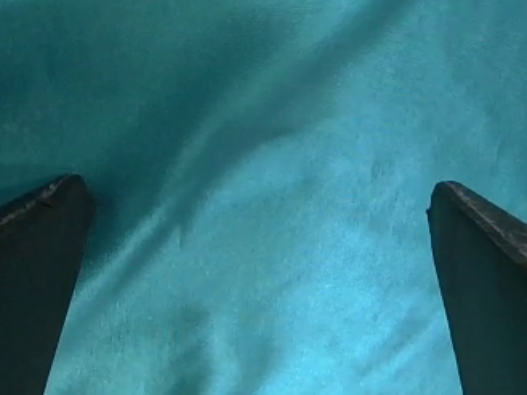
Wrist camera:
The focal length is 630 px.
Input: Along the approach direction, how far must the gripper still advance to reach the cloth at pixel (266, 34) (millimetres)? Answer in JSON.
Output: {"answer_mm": 33}
